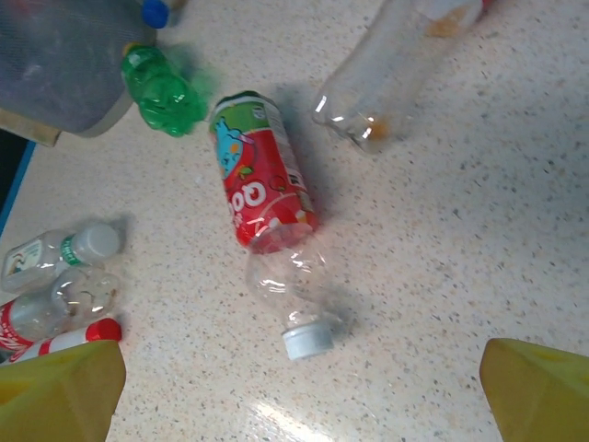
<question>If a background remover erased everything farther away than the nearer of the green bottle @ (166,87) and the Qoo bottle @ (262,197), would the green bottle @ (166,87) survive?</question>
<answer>no</answer>
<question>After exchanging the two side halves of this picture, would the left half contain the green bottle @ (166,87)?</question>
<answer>no</answer>
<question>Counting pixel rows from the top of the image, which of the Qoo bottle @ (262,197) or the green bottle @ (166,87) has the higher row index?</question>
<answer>the Qoo bottle</answer>
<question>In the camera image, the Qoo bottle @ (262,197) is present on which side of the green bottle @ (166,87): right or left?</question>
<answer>right</answer>
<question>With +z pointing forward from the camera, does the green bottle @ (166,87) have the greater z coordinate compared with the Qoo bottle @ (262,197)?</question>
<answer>yes</answer>
